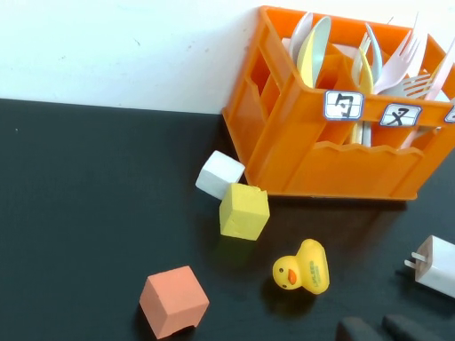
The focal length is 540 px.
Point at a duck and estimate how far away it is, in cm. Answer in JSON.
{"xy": [304, 270], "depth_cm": 48.2}
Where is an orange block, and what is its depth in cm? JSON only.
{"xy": [173, 301], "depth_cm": 41.2}
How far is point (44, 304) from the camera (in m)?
0.426
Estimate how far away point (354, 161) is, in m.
0.561
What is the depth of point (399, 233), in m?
0.601
